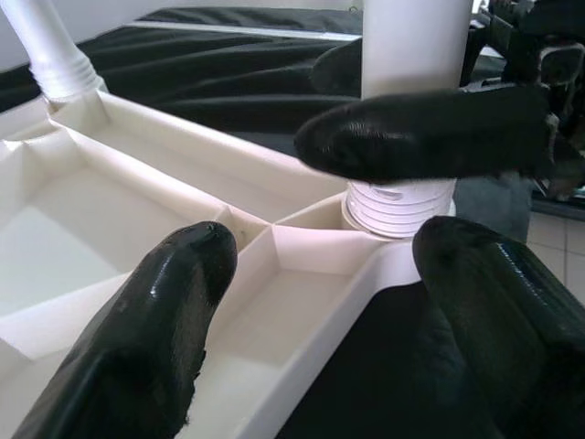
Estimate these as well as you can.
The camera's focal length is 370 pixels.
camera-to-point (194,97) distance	36 centimetres
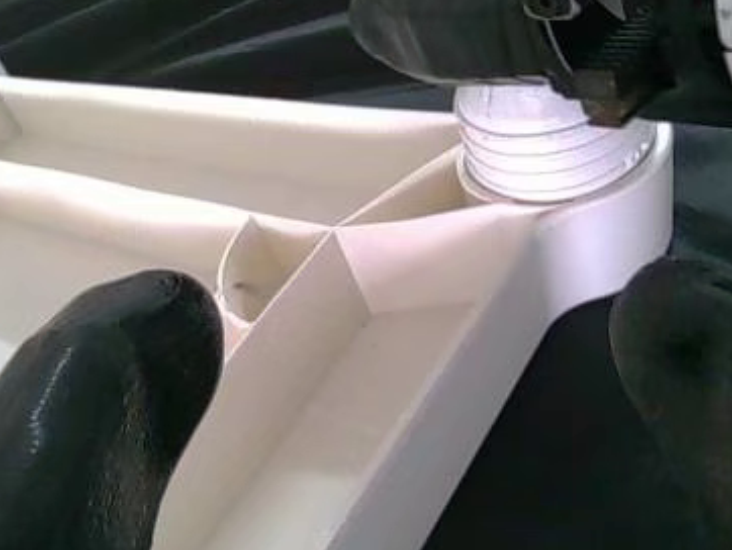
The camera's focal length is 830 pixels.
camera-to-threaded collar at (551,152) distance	18 centimetres
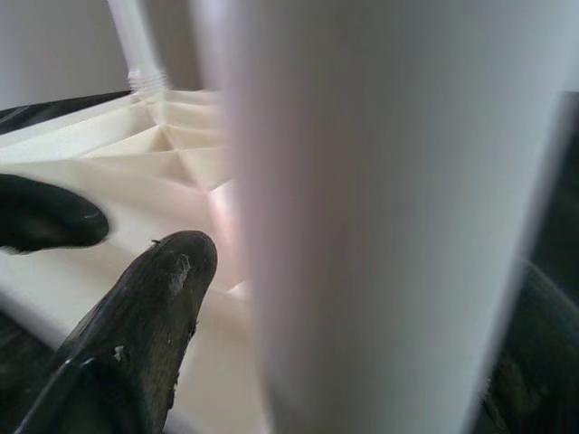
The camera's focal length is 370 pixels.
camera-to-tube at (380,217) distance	7 centimetres
